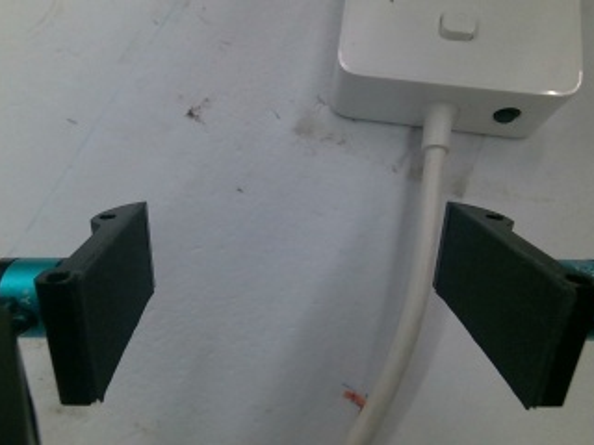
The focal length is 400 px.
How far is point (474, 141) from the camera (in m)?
0.17
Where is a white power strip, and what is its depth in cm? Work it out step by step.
Location: (479, 54)
Edges: (338, 68), (580, 68)
Size in pixels = 580 - 338 = 242 px
True size ≈ 8.5 cm
Depth = focal length · true size / size in pixels = 400 · 8.5 / 242 = 14.0 cm
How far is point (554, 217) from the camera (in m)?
0.16
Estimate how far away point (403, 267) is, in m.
0.16
